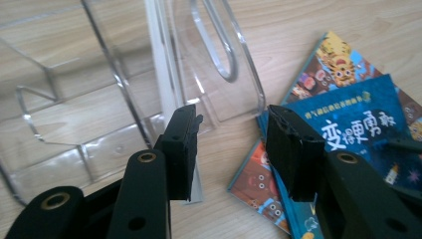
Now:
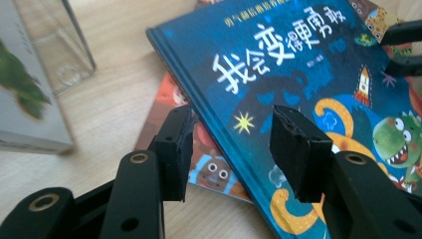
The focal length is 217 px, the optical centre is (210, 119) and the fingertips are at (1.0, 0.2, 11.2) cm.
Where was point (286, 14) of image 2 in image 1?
[349, 114]
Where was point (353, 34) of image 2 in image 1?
[397, 137]
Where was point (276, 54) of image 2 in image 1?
[333, 143]
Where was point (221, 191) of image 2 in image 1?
[274, 222]
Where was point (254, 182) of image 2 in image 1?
[295, 223]
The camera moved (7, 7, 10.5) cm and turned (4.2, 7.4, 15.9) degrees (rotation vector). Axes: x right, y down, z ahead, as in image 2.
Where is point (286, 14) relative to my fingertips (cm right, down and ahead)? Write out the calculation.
In image 1: (349, 114)
Lens distortion: small
With the camera's turn undone = (349, 114) rotated by (-4.2, -7.4, -15.9) degrees = (308, 98)
Shift in y = 98 - 14 = 84 px
Pixels from centre = 98 - 119 = -21 px
Depth = (focal length * move down - pixels from centre * move ahead) / shift = (217 * 7 - (-21) * 10.5) / 84 = (1519 - (-220.5)) / 84 = 1739.5 / 84 = 20.7 cm
Right of the camera = (x - centre x) * depth / focal length = (286 - 210) * 20.7 / 217 = 7.2 cm
Down from the camera = (y - centre y) * depth / focal length = (14 - 119) * 20.7 / 217 = -10.0 cm
From the fingertips = (right, down, depth) - fingertips = (7.2, -10.0, 20.7) - (1.0, 0.2, 11.2) = (6.2, -10.2, 9.5) cm
If I closed now, would that point be between the fingertips? no
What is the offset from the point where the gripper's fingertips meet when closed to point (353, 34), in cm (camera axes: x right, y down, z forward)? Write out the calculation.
In image 1: (397, 137)
Lens distortion: small
With the camera's turn undone = (397, 137) rotated by (-4.2, -7.4, -15.9) degrees = (353, 107)
Shift in y = 107 - 34 = 73 px
Pixels from centre = 107 - 119 = -12 px
Depth = (focal length * move down - pixels from centre * move ahead) / shift = (217 * 7 - (-12) * 10.5) / 73 = (1519 - (-126)) / 73 = 1645 / 73 = 22.5 cm
Right of the camera ~ 15.0 cm
Down from the camera ~ -9.0 cm
From the fingertips = (right, down, depth) - fingertips = (15.0, -9.0, 22.5) - (1.0, 0.2, 11.2) = (14.0, -9.2, 11.3) cm
If I closed now, would that point be between the fingertips? no
